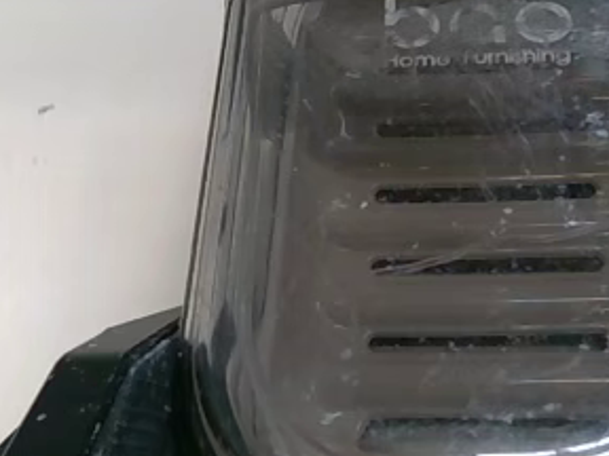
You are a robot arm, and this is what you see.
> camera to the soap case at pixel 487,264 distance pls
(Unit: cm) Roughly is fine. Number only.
8
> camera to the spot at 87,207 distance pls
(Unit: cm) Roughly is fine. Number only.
13
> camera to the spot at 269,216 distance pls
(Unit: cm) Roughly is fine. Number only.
9
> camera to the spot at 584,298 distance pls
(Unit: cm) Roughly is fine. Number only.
8
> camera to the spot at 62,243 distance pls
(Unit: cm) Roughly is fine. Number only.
12
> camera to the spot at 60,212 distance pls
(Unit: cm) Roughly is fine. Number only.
13
